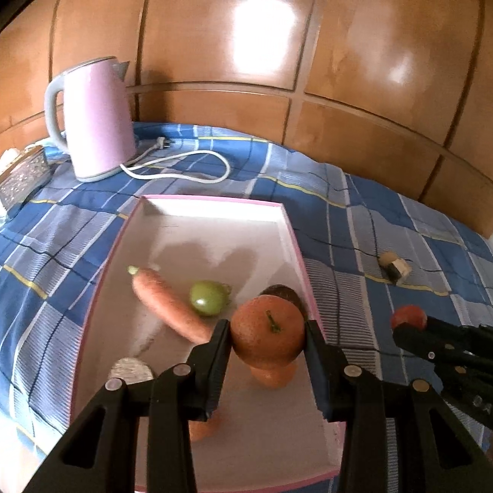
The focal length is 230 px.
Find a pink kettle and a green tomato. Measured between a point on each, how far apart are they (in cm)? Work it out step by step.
Pink kettle: at (98, 124), depth ≈ 27.4 cm
Green tomato: at (208, 295), depth ≈ 18.3 cm
Difference across the image ≈ 36.9 cm
Depth difference = 27.4 − 18.3 = 9.1 cm
Total distance = √(difference across the image² + depth difference²) = √(36.9² + 9.1²) = 38.0 cm
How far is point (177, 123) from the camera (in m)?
0.448
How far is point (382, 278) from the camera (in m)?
0.282
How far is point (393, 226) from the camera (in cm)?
37.7
